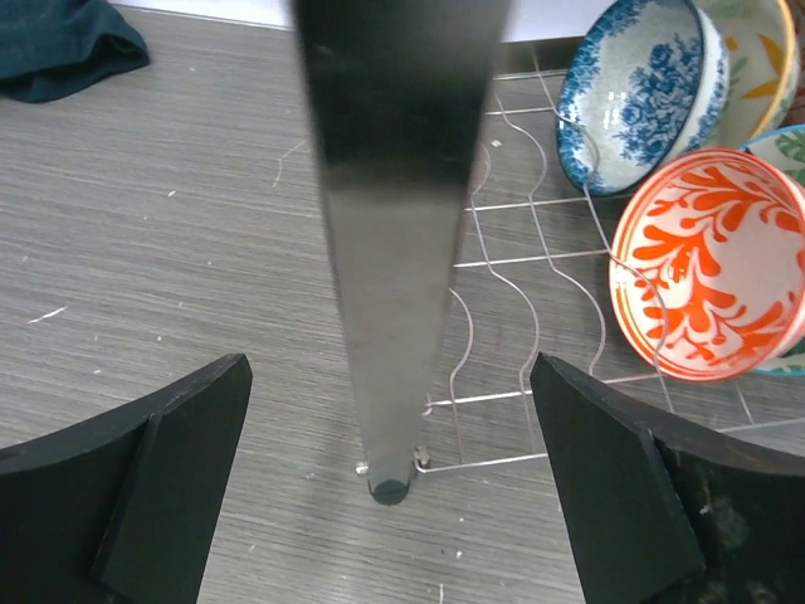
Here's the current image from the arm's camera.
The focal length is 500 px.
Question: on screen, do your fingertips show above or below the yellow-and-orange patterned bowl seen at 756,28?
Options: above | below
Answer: below

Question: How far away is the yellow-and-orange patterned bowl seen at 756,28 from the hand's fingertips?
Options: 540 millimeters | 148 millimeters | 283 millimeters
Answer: 283 millimeters

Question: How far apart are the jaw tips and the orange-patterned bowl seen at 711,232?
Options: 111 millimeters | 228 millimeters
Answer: 228 millimeters

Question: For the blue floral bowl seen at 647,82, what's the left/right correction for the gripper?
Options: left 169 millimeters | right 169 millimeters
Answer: right 169 millimeters

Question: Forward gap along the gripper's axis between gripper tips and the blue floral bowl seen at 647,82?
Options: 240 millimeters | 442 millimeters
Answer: 240 millimeters

